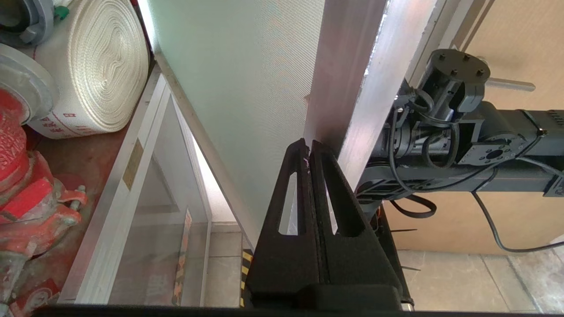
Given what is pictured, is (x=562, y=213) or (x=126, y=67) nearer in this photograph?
(x=126, y=67)

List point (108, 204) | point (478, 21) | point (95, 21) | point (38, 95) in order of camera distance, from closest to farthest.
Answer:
point (38, 95), point (108, 204), point (95, 21), point (478, 21)

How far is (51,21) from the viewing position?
40.0 centimetres

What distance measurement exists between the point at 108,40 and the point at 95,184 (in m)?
0.272

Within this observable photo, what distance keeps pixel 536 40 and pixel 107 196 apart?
85.8 cm

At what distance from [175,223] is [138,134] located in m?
0.301

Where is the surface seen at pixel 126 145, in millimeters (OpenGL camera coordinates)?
(-278, 27, -512)

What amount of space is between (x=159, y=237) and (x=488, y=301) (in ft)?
4.892

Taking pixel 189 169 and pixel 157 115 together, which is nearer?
pixel 157 115

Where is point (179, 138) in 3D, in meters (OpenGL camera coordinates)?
(-0.290, 0.063, -0.818)

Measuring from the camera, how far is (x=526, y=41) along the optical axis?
23.16 inches

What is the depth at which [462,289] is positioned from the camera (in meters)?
1.318

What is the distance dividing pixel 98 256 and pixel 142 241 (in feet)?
0.479

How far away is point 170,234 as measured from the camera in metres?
0.707

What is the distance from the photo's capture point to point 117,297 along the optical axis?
1.422 feet

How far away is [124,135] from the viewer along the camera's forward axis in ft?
1.711

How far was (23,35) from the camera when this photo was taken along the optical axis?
390mm

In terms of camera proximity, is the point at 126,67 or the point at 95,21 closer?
the point at 95,21

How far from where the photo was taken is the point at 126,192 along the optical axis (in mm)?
481

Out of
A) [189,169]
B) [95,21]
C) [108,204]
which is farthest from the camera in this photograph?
[189,169]

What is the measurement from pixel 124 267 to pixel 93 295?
0.284ft

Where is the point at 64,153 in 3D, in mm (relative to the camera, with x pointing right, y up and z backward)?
(-357, 10, -467)

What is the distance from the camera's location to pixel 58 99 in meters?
0.397
